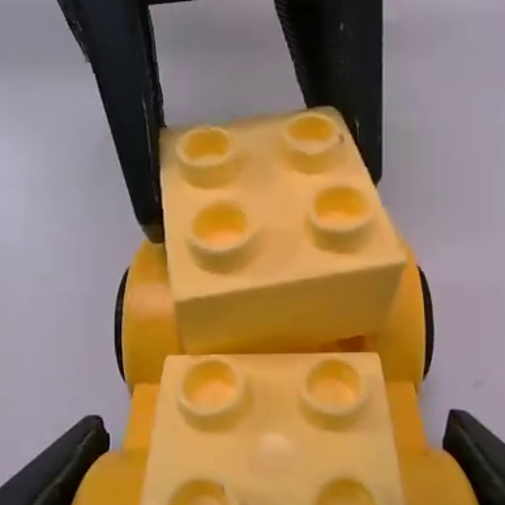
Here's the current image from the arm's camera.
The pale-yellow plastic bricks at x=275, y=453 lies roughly 2.9 cm from the fingertips.
